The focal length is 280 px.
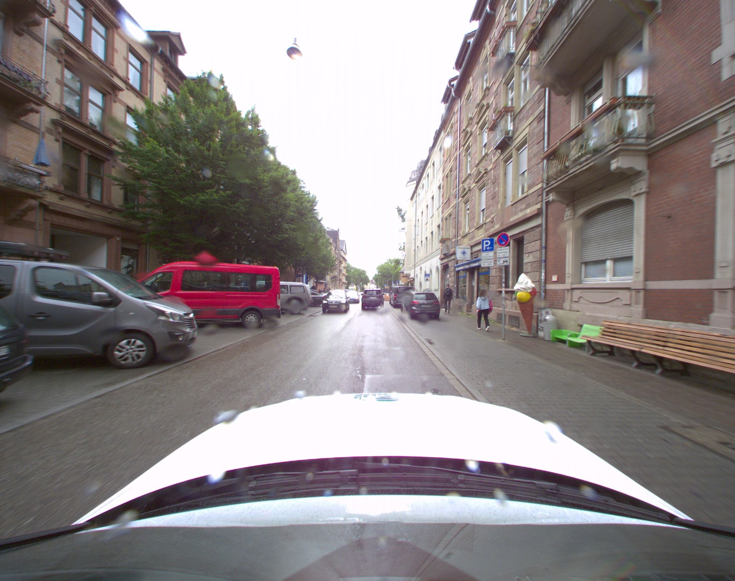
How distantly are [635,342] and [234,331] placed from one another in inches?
442

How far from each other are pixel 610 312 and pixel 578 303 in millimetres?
1097

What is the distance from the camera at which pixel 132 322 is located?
208 inches

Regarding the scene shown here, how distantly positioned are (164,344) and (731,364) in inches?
387

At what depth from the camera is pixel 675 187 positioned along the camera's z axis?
523 centimetres

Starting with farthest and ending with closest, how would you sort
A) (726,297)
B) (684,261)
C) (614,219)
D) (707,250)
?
1. (614,219)
2. (684,261)
3. (707,250)
4. (726,297)

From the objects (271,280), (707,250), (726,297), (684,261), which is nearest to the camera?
(726,297)

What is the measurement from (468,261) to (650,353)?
37.6 ft

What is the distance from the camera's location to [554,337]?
8.04 metres

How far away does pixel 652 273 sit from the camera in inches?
221

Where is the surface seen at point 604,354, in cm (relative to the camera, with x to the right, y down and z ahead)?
(536, 149, 635)

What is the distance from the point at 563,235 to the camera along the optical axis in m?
8.35

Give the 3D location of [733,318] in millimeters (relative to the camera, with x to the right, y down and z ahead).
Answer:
(5665, 459, 4316)

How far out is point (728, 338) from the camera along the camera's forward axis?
422cm

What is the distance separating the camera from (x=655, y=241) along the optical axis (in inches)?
220

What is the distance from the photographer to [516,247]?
11182 millimetres

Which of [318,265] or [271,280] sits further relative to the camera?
[318,265]

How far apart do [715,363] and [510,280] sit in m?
7.41

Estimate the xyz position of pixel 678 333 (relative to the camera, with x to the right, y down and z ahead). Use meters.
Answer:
(5.40, 0.78, 4.86)

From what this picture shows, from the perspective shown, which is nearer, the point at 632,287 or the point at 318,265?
the point at 632,287

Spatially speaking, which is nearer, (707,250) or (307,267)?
(707,250)

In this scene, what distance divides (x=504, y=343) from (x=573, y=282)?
273cm

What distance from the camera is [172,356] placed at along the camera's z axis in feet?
20.1
